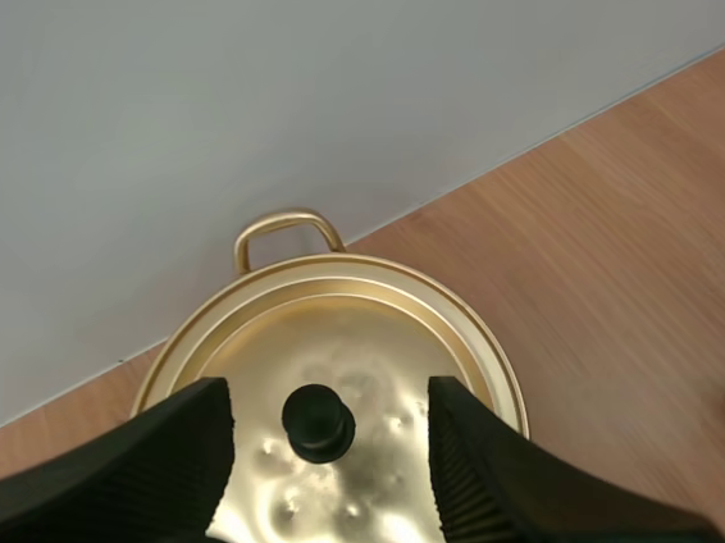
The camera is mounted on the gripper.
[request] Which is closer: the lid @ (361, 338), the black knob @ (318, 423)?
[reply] the black knob
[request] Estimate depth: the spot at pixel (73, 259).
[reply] 23.2 centimetres
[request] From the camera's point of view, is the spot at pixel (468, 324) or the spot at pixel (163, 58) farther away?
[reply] the spot at pixel (468, 324)
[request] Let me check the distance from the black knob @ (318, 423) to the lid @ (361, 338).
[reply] 5.1 centimetres
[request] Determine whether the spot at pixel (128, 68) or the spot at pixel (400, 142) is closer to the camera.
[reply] the spot at pixel (128, 68)
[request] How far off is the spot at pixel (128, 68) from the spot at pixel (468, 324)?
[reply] 17.1 centimetres
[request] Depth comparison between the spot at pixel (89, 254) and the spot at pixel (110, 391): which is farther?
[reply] the spot at pixel (110, 391)
